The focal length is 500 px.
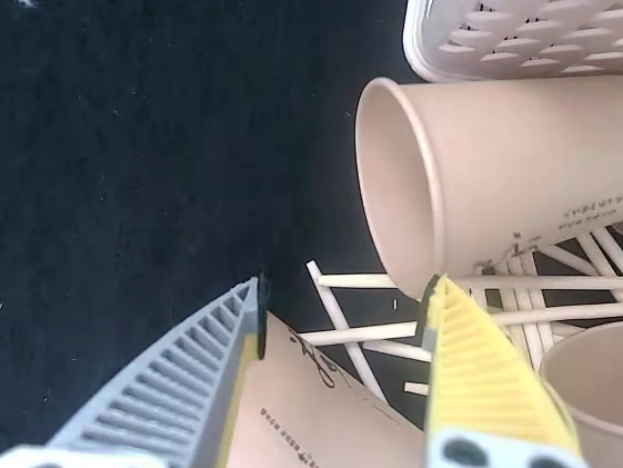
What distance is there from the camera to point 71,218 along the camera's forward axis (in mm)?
231

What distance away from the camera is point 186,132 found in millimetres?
232

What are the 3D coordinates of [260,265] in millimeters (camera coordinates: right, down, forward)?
(-23, 14, 228)

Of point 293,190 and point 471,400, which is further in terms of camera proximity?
point 293,190

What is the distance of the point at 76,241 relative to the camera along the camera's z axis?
23.0 cm

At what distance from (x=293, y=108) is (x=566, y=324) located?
159 mm

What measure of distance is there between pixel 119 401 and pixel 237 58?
0.600 feet

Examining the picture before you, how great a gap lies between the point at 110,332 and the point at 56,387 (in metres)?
0.033

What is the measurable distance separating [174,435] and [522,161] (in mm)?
122

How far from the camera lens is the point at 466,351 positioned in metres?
0.103

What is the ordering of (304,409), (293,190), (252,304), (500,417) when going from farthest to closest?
(293,190)
(304,409)
(252,304)
(500,417)

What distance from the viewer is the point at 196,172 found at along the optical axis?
0.758 ft

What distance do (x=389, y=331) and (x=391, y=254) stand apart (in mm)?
40

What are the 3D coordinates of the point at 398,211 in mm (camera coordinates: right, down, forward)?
(36, -9, 205)

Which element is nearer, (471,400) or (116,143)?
(471,400)

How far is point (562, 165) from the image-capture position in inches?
6.00

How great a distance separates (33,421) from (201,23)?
19.4 centimetres

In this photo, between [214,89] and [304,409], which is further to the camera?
[214,89]

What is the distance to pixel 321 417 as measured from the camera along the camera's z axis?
6.64 inches

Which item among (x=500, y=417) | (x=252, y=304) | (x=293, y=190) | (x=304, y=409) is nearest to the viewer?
(x=500, y=417)

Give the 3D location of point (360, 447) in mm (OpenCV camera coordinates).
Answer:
(17, 72, 171)

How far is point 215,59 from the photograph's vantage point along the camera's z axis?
0.234 meters

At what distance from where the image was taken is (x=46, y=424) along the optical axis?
22.6cm
